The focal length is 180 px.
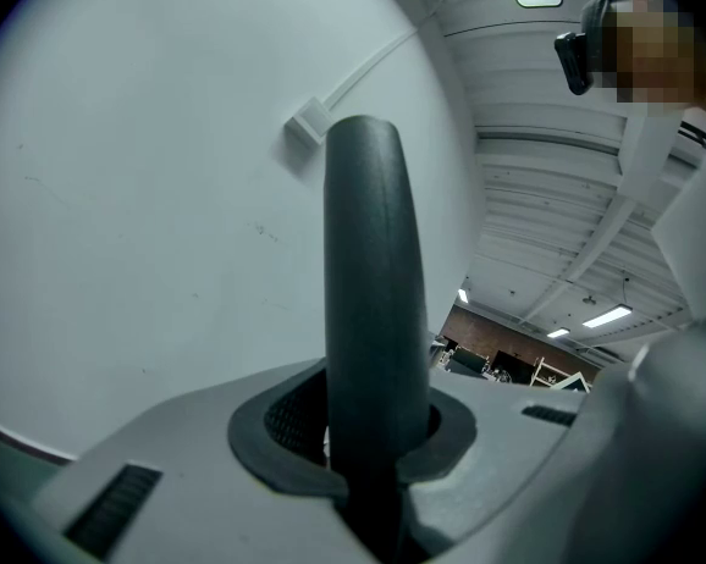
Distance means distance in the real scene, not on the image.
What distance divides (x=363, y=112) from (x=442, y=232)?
2.833 feet

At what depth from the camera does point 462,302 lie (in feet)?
18.45

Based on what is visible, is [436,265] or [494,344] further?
[494,344]

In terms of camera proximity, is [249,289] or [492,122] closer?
[249,289]

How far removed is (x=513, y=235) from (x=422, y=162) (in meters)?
2.31

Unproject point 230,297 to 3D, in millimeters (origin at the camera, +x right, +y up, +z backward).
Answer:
(-278, -37, -373)

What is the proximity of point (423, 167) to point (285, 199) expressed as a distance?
65.9 centimetres

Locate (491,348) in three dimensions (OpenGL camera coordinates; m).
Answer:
(4.618, -2.277, -5.188)

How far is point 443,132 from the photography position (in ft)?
2.46

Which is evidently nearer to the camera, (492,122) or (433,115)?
(433,115)

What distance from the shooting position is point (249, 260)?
0.38m

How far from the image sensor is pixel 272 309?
463mm

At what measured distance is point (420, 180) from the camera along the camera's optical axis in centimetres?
73.3

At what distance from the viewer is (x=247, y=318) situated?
16.43 inches

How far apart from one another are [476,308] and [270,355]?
22.283 ft

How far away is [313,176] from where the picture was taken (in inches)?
16.17

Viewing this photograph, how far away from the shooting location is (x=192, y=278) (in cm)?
30.3

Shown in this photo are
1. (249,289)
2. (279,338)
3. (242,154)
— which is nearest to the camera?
(242,154)

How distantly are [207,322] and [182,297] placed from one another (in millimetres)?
82

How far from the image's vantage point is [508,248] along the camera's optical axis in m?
2.32

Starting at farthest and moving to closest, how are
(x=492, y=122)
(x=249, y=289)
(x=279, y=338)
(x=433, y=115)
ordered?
(x=492, y=122) → (x=433, y=115) → (x=279, y=338) → (x=249, y=289)

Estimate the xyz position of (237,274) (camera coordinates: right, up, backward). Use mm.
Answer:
(-257, 16, -371)

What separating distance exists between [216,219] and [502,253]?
11.594ft
